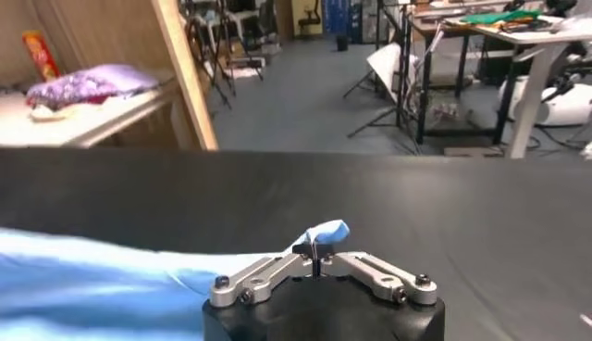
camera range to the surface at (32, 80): 139 cm
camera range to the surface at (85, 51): 133 cm
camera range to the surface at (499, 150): 194 cm
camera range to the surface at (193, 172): 49 cm
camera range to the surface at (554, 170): 39 cm
